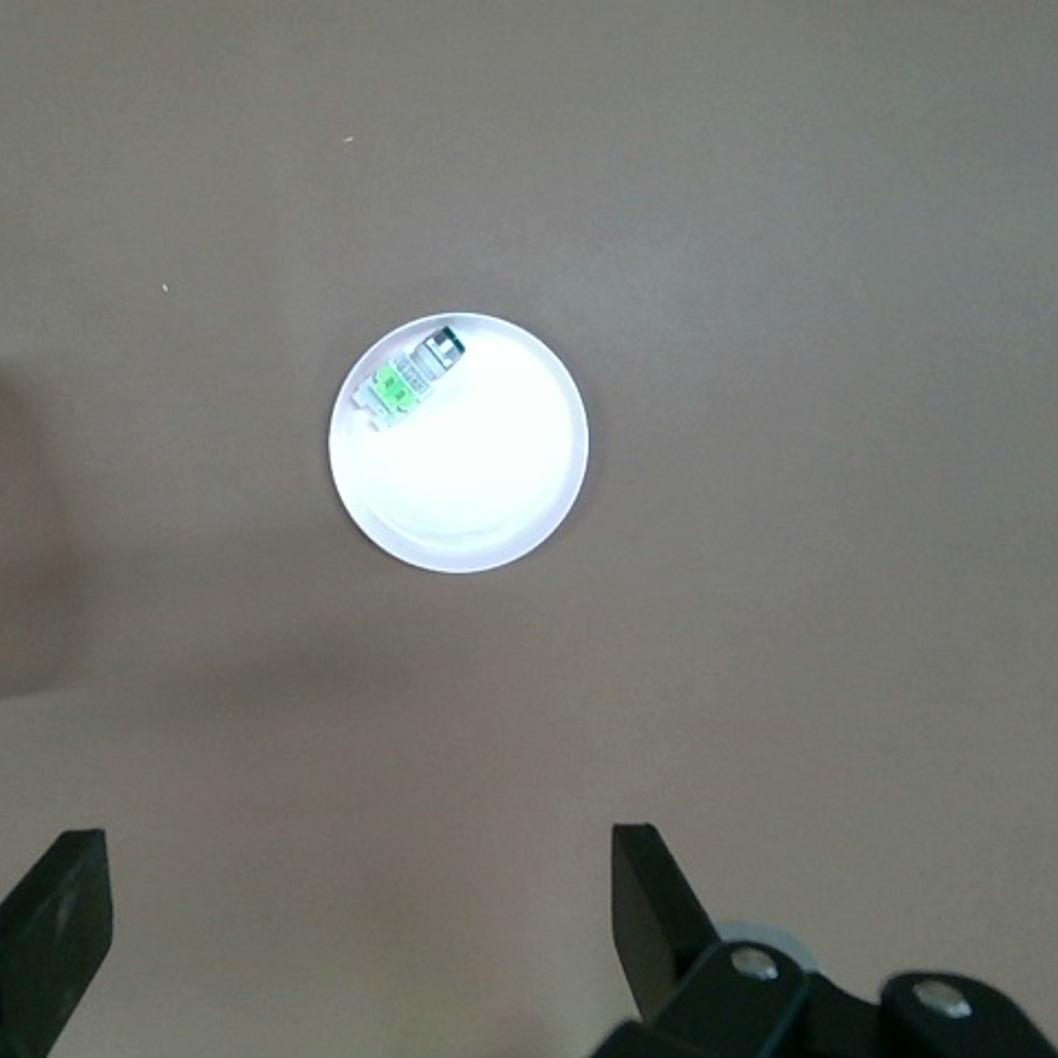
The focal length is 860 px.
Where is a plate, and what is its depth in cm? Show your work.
Position in the image: (468, 483)
Opposite edges: (329, 443), (587, 443)
Span in the image = 587 - 329 = 258 px
Physical span ~ 18.4 cm
Depth = focal length * physical span / span in the image = 860 * 18.4 / 258 = 61.3 cm
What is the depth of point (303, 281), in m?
0.61
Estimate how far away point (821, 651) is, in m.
0.64
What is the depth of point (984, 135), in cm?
58.3
